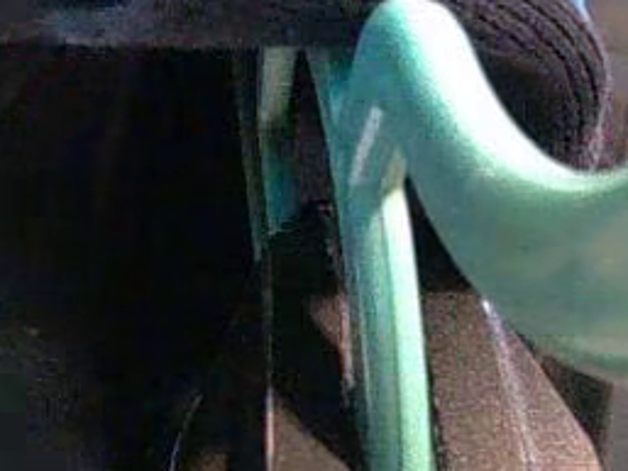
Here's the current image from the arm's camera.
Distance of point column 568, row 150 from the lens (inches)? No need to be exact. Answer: 3
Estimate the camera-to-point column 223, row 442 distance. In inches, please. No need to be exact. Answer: 3
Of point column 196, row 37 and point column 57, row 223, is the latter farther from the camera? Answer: Yes
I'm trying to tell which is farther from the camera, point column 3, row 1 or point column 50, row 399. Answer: point column 50, row 399
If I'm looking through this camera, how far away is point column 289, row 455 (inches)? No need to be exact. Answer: 3
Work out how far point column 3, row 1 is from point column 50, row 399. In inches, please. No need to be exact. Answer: 2
